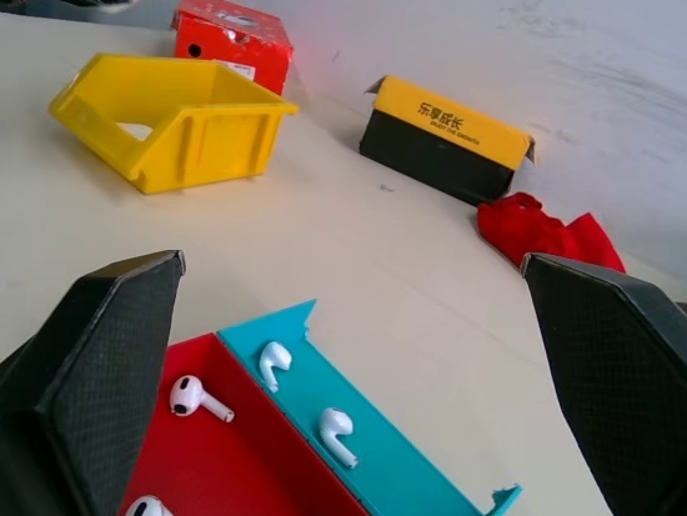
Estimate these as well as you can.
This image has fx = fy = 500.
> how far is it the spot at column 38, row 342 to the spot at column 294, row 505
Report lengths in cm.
Around 19.2 cm, point to point.
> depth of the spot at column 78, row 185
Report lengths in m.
Close to 0.385 m.
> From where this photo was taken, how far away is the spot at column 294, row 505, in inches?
The camera is 8.7 in from the spot at column 294, row 505.
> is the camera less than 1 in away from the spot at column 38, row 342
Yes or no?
no
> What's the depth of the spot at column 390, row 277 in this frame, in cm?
Roughly 44.0 cm.
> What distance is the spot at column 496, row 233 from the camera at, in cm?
58.0 cm.
